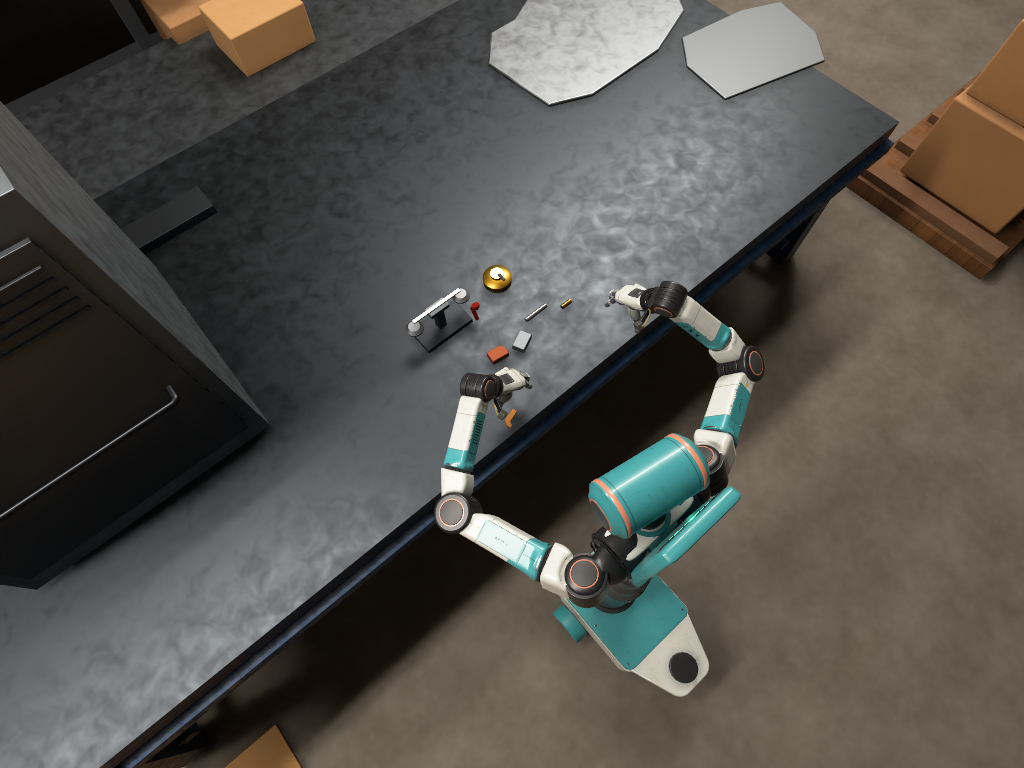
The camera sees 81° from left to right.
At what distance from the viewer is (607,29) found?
2.507 metres

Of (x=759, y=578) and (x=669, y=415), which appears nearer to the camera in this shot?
(x=759, y=578)

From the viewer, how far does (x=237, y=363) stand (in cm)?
189.9

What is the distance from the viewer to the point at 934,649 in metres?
2.295

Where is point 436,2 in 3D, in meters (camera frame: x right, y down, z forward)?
(-0.351, -1.776, 2.787)

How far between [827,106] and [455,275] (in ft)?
5.280

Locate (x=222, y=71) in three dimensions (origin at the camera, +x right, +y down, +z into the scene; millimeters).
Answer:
(-1266, -1366, 2617)

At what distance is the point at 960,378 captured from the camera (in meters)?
2.766

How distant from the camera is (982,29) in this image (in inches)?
148.12

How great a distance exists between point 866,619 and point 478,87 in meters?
2.604

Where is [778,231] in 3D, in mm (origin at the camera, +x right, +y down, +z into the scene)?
(968, -554, 2174)

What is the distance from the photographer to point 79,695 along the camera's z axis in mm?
1511

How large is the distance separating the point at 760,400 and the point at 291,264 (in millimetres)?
2071

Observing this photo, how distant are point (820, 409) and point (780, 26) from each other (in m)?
1.647

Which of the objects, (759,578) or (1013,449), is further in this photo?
(1013,449)

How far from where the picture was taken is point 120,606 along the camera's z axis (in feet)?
5.246

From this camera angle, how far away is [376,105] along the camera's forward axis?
7.776 ft

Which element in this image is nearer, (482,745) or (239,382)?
(239,382)

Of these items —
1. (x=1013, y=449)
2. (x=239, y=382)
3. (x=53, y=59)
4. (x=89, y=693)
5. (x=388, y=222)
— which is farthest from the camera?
(x=53, y=59)

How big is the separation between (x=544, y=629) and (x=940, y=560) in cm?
163.3

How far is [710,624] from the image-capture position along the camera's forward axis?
2347 millimetres

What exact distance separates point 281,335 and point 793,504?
2137mm

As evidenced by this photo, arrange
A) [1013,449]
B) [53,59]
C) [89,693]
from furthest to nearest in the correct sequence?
[53,59] → [1013,449] → [89,693]
